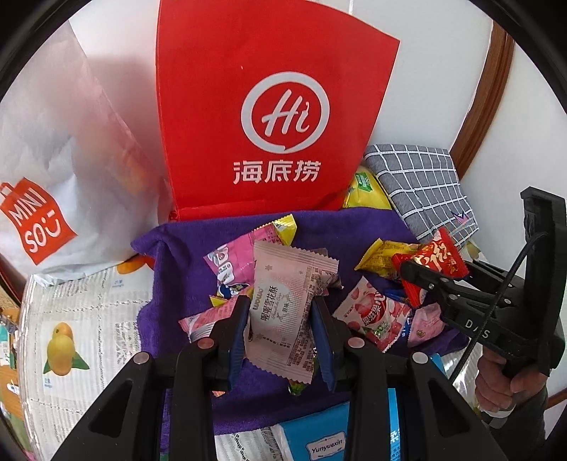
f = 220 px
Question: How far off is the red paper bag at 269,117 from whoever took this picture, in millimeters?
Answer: 170

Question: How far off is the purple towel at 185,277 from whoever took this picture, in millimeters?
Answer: 216

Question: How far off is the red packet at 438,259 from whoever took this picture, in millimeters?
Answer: 161

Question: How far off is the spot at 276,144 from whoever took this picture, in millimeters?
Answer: 194

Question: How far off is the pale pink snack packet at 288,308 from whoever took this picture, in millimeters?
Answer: 106

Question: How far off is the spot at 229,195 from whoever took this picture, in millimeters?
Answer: 229

